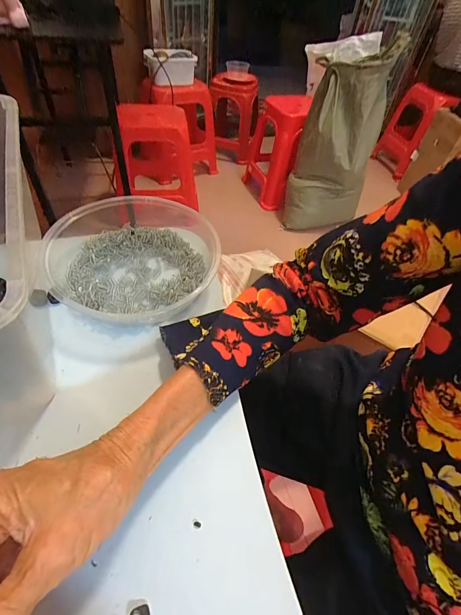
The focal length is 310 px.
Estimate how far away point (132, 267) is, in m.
0.334
